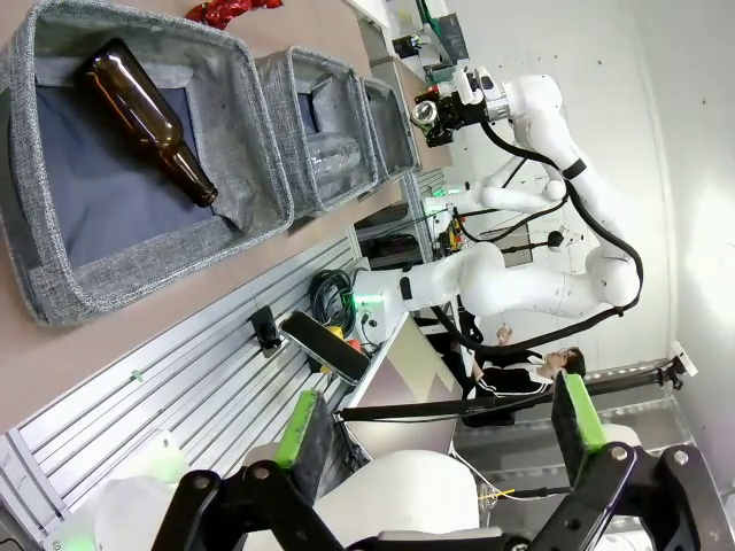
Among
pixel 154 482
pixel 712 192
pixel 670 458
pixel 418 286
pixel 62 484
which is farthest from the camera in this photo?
pixel 712 192

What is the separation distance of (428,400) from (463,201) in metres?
1.130

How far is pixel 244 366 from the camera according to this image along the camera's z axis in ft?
2.145

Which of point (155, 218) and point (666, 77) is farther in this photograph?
point (666, 77)

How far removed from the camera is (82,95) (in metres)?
0.275

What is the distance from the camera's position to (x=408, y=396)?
108.9 centimetres

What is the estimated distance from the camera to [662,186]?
7.780 ft

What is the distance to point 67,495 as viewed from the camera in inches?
12.55

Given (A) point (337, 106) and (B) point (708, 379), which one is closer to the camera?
(A) point (337, 106)

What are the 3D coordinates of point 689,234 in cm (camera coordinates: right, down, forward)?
(215.2, -31.1, 218.5)

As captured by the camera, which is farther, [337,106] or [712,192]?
[712,192]

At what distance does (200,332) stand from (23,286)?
14.34 inches

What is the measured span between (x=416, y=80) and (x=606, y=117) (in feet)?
4.793

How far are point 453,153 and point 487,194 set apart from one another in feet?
3.650

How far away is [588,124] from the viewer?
2460mm

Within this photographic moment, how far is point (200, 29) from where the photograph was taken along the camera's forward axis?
327 millimetres

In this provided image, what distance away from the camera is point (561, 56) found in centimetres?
237.1

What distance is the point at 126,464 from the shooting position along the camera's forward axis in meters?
0.406

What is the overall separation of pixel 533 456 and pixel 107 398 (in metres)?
3.468

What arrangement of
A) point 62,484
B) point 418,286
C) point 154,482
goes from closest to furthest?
point 62,484 → point 154,482 → point 418,286

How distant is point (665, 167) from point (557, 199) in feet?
4.627

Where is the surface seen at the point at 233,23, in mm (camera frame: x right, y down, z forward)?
(-197, -381, 513)

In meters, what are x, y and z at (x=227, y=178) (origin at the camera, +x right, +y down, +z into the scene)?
(-0.156, -0.115, 0.439)
